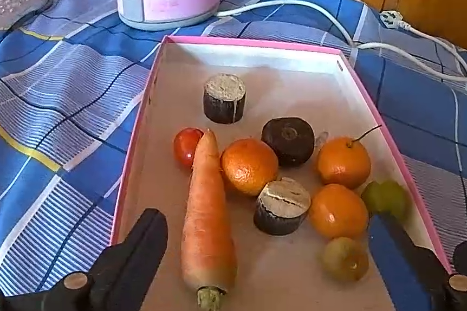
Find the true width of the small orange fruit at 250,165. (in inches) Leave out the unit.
1.3
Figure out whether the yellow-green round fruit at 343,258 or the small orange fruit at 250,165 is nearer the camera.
yellow-green round fruit
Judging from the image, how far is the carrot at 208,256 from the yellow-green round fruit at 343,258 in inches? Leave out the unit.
3.0
